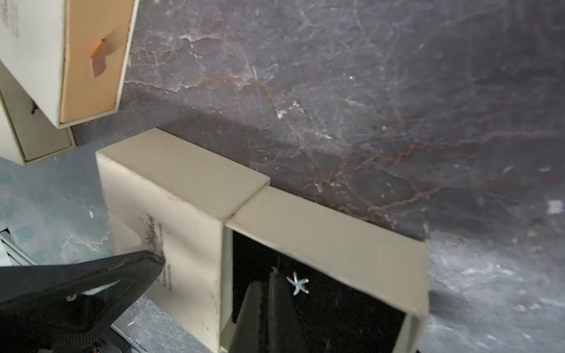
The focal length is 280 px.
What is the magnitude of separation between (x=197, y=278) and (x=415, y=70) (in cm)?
10.9

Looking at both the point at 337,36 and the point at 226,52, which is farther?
the point at 226,52

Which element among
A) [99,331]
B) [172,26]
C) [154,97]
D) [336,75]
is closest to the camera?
[336,75]

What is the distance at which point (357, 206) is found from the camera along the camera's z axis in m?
0.093

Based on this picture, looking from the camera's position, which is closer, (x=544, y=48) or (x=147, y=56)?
(x=544, y=48)

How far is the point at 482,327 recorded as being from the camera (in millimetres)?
89

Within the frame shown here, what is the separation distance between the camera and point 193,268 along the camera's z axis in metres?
0.121

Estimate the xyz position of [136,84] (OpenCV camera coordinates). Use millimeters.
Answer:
(-73, -43, 130)

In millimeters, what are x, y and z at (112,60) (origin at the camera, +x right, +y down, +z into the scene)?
(-81, -51, 121)

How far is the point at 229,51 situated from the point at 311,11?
0.109 feet

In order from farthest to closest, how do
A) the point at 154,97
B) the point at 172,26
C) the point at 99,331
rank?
the point at 99,331
the point at 154,97
the point at 172,26

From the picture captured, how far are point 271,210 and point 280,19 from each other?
0.193ft

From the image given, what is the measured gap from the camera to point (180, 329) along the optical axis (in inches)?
9.57

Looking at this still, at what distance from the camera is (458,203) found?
76 mm

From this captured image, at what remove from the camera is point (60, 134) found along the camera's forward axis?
0.194m

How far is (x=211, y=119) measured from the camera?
0.113m

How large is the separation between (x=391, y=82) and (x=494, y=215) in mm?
39

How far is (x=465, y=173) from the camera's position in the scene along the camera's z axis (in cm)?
7.2

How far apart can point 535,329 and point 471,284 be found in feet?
0.054

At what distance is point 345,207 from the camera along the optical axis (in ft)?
0.315

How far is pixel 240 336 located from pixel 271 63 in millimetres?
73

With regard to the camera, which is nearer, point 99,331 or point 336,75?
point 336,75

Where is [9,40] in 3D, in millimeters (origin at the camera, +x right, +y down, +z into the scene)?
(-142, -66, 128)
